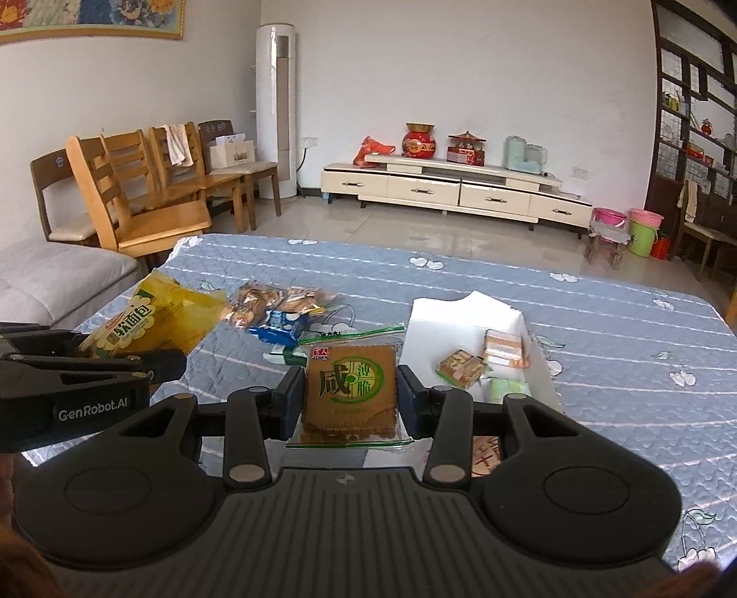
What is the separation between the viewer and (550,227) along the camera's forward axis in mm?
2503

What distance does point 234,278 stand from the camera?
58.3cm

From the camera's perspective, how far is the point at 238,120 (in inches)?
95.48

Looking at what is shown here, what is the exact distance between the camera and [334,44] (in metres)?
2.278

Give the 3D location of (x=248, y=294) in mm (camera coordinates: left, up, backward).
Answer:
(156, 5, -487)

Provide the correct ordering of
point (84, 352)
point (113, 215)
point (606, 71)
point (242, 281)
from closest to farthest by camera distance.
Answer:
point (84, 352)
point (242, 281)
point (113, 215)
point (606, 71)

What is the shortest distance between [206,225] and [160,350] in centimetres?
101.3

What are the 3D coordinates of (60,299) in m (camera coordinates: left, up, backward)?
(0.725, -0.003, -0.613)

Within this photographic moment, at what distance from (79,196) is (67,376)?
6.317 ft

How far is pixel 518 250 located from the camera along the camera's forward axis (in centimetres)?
208.3

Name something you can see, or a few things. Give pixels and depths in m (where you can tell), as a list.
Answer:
- grey sofa (55,276)
- brown cracker packet (351,387): 0.132 m
- white tray (456,318): 0.453 m
- TV cabinet (452,189): 2.451 m
- yellow packet (152,322): 0.190 m
- tall white air conditioner (277,111): 2.441 m

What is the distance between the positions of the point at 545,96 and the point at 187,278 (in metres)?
2.761

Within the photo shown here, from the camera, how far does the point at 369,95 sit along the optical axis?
8.050 feet

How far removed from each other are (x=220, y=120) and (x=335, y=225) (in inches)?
46.56

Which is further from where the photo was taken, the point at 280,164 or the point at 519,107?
the point at 280,164

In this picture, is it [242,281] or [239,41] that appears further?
[239,41]

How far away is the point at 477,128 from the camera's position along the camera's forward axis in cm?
234.5

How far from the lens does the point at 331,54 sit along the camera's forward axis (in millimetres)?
2336
